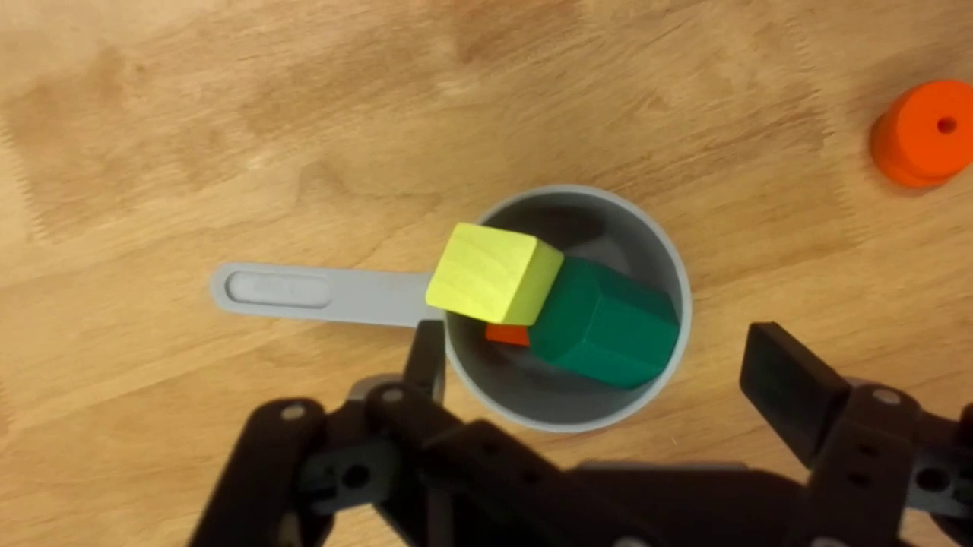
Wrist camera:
Which side of the round orange block at (923,130) needs a block so the green block at (603,333) can't slide sideways into it, right or left, from the camera's view?
Answer: left
Which way, leftward or rightward in the camera's view, must the green block at (603,333) be slid to knock into the round orange block at (923,130)?
Answer: rightward
